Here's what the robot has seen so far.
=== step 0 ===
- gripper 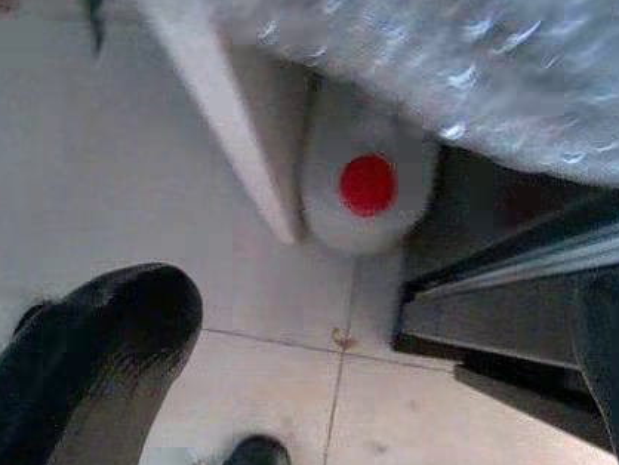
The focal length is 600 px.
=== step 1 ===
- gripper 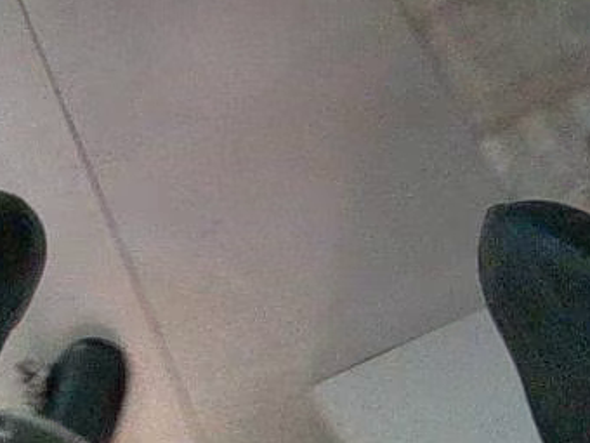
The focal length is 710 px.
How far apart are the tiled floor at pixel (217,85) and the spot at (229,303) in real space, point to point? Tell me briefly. About 8.1 inches apart.
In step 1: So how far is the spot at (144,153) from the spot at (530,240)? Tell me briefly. 22.5 inches or so.
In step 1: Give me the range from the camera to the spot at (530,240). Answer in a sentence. The spot at (530,240) sits about 3.7 inches away.
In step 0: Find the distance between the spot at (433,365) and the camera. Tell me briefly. Maybe 25.4 inches.
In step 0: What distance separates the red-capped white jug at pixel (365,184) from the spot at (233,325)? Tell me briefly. Around 9.0 inches, point to point.
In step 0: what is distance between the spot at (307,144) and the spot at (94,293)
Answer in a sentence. It's about 18.8 inches.
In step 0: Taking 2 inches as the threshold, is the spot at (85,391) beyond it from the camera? Yes.
